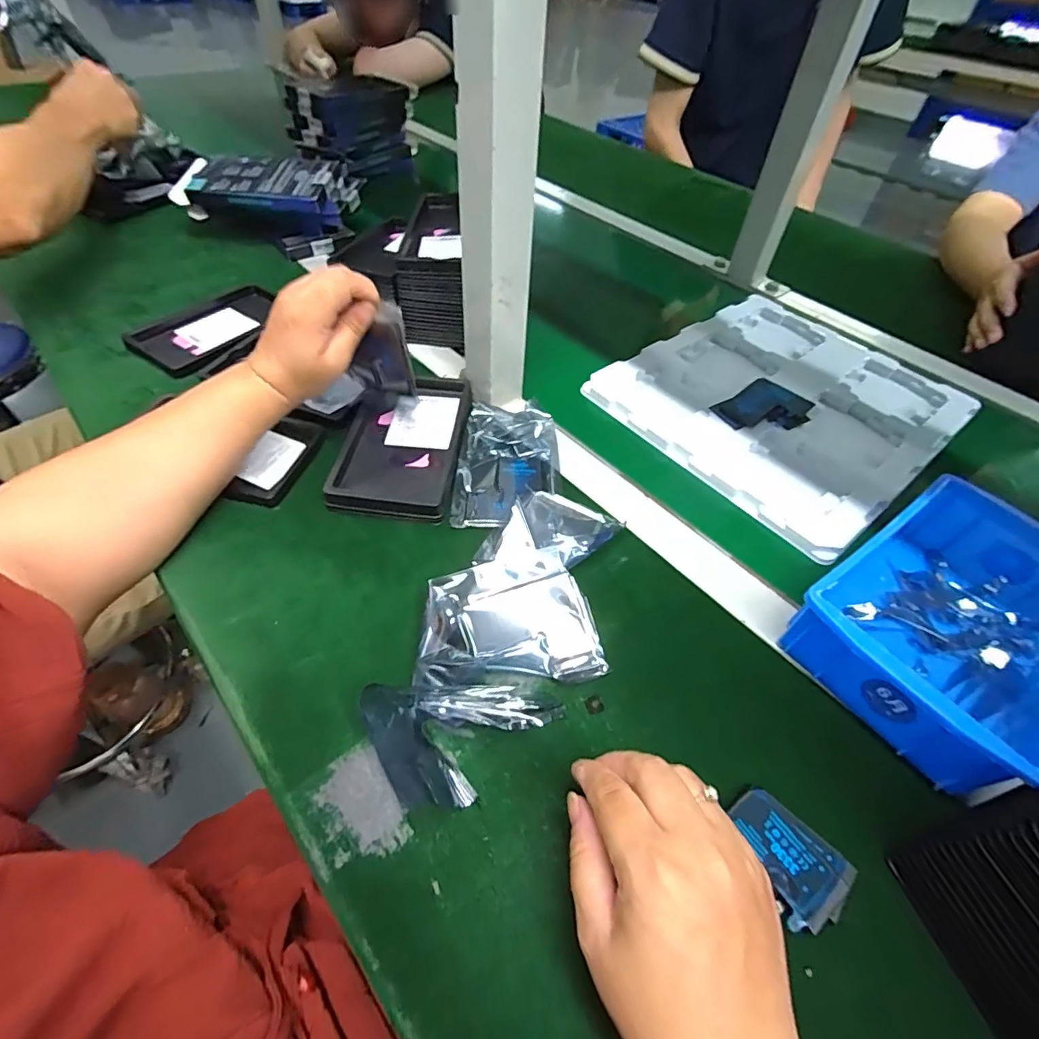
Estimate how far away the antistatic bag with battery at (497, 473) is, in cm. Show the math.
Endpoints: (481, 403), (481, 528)
True span ≈ 10.7 cm
Apparent span = 528 − 403 = 125 px
Focal length ≈ 510 px
Distance = focal length × true span / apparent span = 510 × 10.7 / 125 = 43.7 cm
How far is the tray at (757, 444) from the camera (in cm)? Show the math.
Endpoints: (582, 387), (979, 407)
True span ≈ 40.6 cm
Apparent span = √((979 − 582)² + (407 − 387)²) = 398 px
Distance = focal length × true span / apparent span = 510 × 40.6 / 398 = 52.0 cm
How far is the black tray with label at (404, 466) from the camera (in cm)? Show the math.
Endpoints: (328, 474), (456, 474)
True span ≈ 11.0 cm
Apparent span = 456 − 328 = 128 px
Distance = focal length × true span / apparent span = 510 × 11.0 / 128 = 43.8 cm
